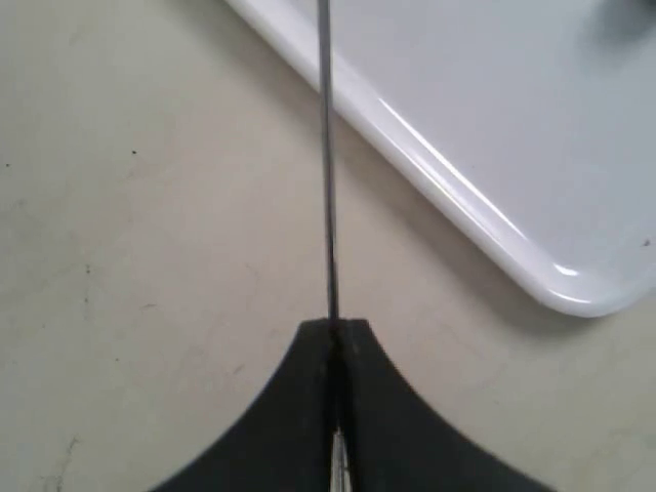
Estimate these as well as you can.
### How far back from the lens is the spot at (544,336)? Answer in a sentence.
The depth at the spot at (544,336) is 20.5 cm.

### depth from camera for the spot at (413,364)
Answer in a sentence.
The estimated depth of the spot at (413,364) from the camera is 20.6 cm.

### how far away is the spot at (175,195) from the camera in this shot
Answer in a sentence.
The distance between the camera and the spot at (175,195) comes out to 21.4 cm.

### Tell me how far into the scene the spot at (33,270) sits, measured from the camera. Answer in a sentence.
The spot at (33,270) has a depth from the camera of 21.4 cm.

